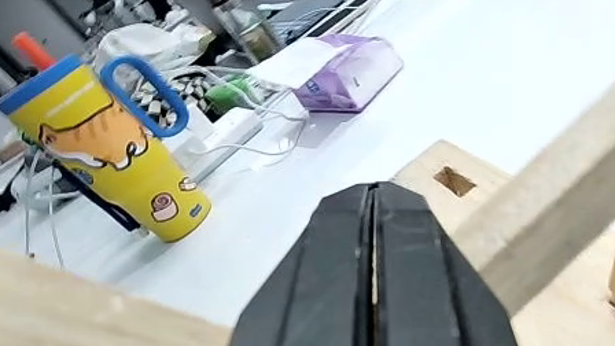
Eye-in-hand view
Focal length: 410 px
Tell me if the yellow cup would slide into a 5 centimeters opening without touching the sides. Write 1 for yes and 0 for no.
0

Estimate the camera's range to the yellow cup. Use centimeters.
40.3

